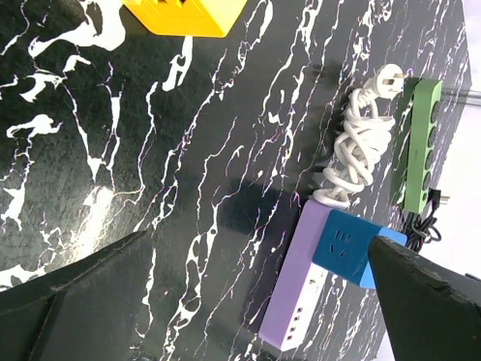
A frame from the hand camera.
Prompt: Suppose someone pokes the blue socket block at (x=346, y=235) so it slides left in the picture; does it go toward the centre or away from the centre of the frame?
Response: toward the centre

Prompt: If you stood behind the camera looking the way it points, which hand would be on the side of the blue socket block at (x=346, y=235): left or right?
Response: right

